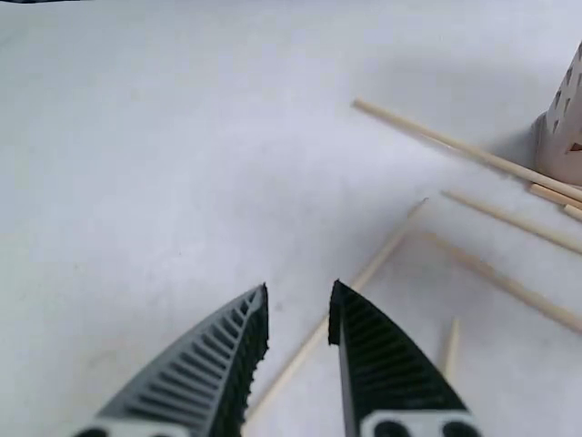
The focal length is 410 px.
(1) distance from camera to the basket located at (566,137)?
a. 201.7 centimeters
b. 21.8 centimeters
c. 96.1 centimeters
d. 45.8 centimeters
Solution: b.
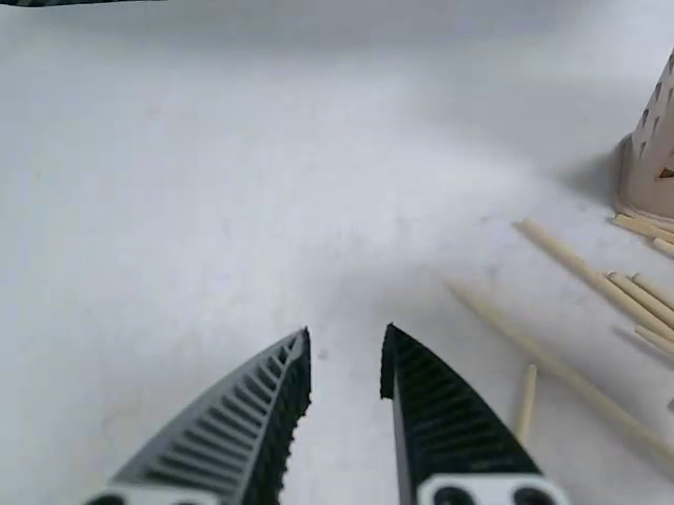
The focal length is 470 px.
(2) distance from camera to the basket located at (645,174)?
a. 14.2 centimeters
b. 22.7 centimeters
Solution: b.
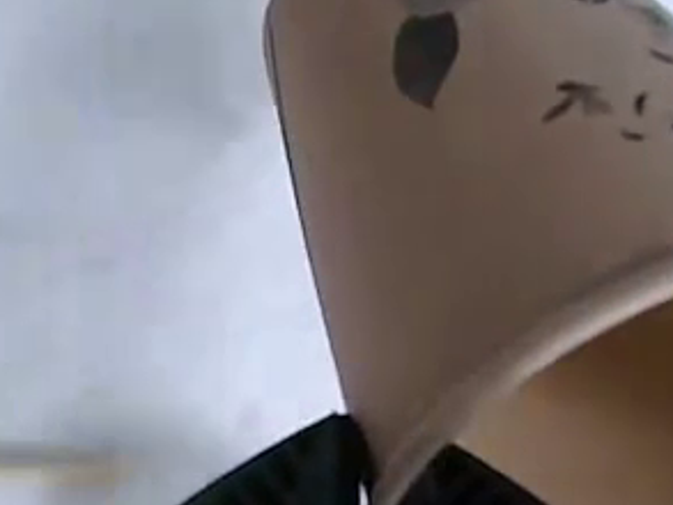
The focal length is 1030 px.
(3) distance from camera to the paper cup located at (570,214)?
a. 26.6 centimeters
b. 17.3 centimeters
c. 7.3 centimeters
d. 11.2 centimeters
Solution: d.
